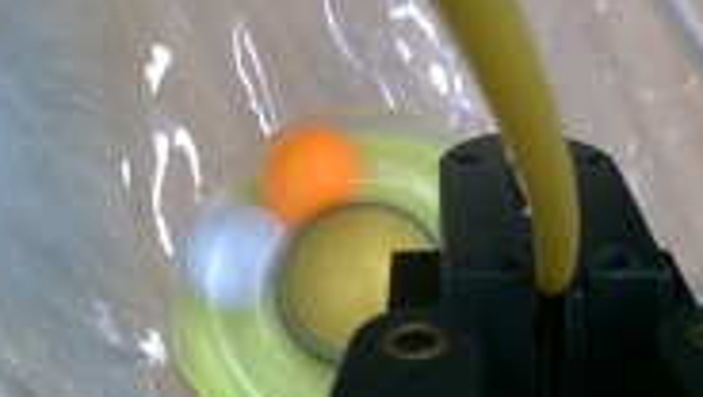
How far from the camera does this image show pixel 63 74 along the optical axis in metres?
0.37

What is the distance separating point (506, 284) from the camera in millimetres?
80

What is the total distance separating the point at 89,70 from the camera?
0.37 m

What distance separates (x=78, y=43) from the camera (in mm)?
374

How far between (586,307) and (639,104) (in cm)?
36.8

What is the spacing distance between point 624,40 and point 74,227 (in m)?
0.28

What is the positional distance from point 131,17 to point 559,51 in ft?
0.68

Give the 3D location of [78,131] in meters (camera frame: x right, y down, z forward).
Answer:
(-0.115, -0.029, 0.371)

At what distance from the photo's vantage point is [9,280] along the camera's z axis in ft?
1.19

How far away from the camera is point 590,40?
418mm

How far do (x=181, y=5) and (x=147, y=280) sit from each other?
0.405 ft

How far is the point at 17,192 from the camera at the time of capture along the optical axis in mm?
366

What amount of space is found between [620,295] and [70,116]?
33.0 centimetres

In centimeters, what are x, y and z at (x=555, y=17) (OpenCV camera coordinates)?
(10.6, -9.4, 41.5)

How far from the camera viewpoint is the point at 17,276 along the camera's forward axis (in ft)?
1.19

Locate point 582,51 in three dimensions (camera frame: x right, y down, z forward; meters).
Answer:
(0.120, -0.076, 0.416)

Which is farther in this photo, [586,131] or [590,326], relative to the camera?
[586,131]

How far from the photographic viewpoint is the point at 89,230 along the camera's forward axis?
0.37 meters

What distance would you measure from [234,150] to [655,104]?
0.710ft
